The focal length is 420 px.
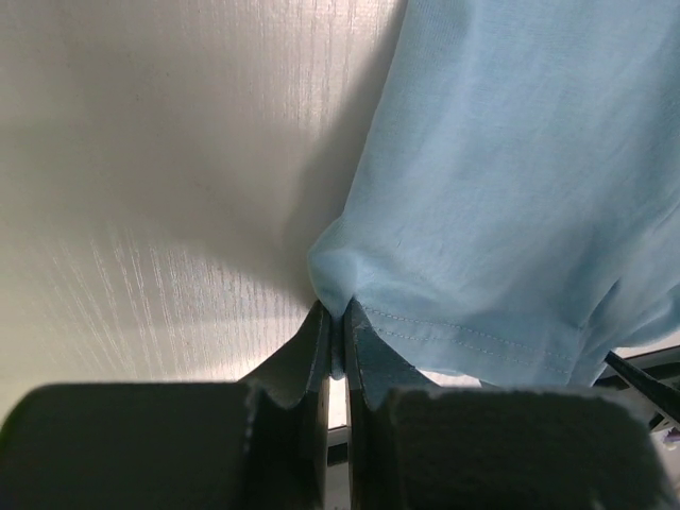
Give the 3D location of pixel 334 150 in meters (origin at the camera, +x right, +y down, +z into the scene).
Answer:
(-0.002, -0.029, 0.108)

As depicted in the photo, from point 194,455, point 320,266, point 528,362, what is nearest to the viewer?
point 194,455

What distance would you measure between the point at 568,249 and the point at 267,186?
12.3cm

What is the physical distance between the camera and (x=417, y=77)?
0.10 metres

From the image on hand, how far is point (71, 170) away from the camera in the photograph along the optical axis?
9.3cm

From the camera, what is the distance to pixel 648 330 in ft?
0.72

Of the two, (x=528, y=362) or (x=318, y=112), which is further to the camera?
(x=528, y=362)

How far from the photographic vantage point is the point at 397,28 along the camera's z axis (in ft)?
0.30

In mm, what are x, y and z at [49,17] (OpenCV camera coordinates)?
(-53, -44, 75)

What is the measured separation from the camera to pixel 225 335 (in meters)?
0.14

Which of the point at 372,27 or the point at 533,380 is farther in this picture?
the point at 533,380

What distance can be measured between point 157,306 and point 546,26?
130mm

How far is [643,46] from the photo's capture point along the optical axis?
113 millimetres

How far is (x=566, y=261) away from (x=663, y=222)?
4.3cm

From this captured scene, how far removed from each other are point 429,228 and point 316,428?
0.08m

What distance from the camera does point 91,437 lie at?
31 millimetres

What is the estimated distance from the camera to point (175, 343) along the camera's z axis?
0.14 metres

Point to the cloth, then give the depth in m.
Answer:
(510, 191), 0.135 m
